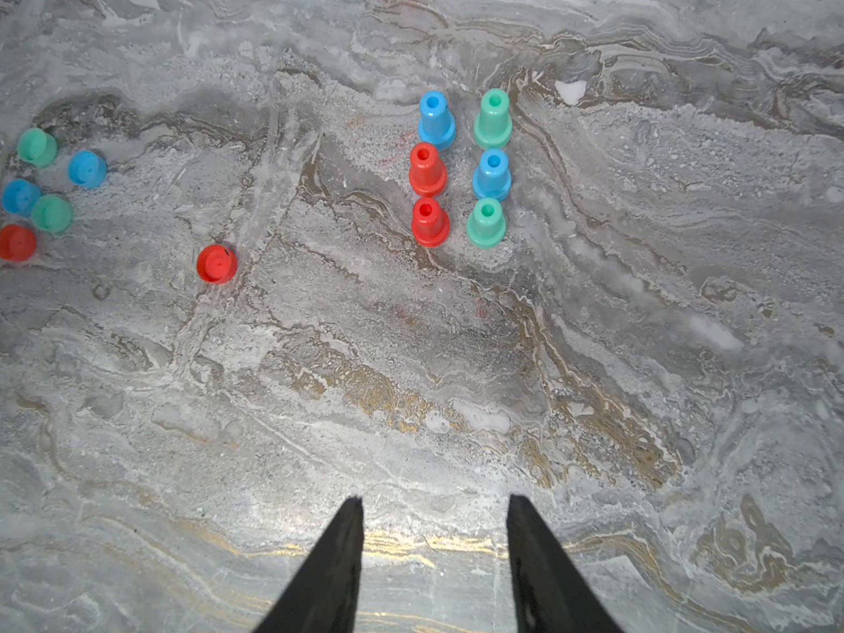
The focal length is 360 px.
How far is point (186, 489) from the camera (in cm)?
24.7
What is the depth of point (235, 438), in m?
0.248
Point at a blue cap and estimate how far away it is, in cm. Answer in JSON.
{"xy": [438, 121], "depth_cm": 23.1}
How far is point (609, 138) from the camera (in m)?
0.248
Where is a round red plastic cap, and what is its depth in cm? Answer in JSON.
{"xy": [217, 262], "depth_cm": 26.1}
